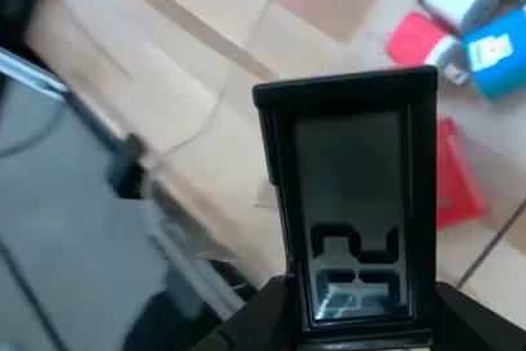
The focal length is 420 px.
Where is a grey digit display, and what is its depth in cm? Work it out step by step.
Location: (351, 167)
Edges: (346, 115), (363, 316)
Size in the image = √((363 - 346)² + (316 - 115)²) = 202 px
Real size ≈ 4.8 cm
Depth = focal length × real size / size in the image = 420 × 4.8 / 202 = 10.0 cm
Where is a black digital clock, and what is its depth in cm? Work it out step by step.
Location: (348, 125)
Edges: (344, 76), (373, 349)
Size in the image = √((373 - 344)² + (349 - 76)²) = 275 px
Real size ≈ 6.2 cm
Depth = focal length × real size / size in the image = 420 × 6.2 / 275 = 9.5 cm
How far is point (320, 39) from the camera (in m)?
0.307
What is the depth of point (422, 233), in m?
0.095
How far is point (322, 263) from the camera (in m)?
0.101
